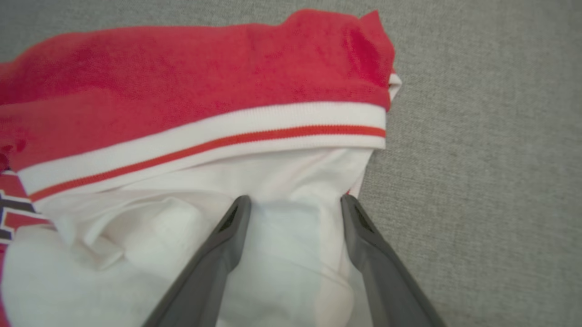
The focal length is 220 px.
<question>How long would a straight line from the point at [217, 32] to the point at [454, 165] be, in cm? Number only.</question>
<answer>12.9</answer>
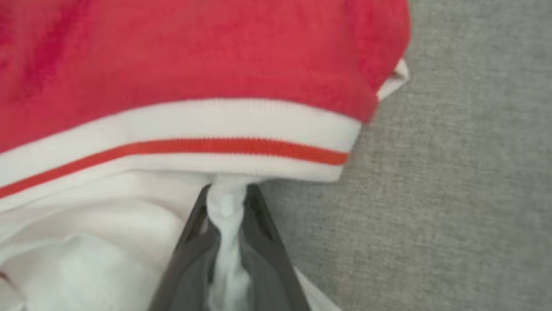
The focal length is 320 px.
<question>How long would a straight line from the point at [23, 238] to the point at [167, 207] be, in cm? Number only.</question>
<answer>4.2</answer>
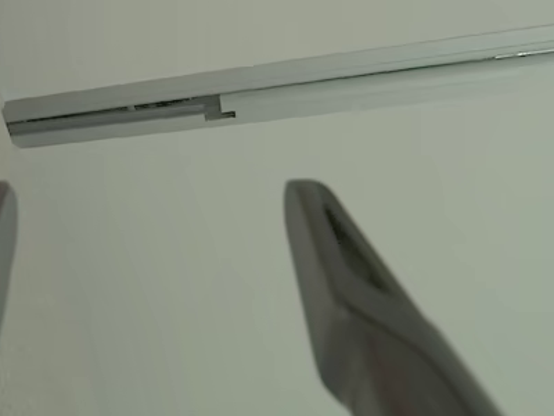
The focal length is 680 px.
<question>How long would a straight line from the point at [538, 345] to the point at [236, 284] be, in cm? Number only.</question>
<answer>44.5</answer>
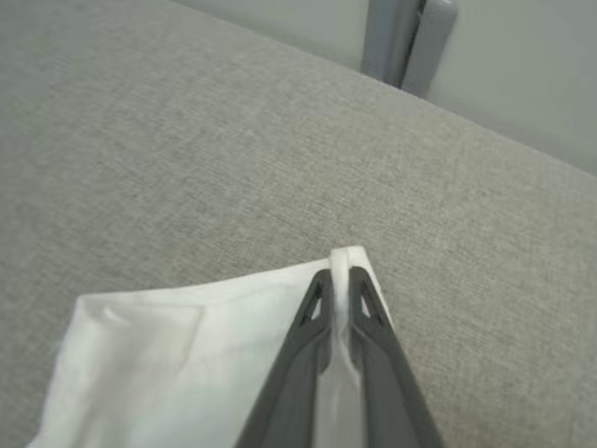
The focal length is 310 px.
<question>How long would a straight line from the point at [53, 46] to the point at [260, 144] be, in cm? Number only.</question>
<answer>13.1</answer>
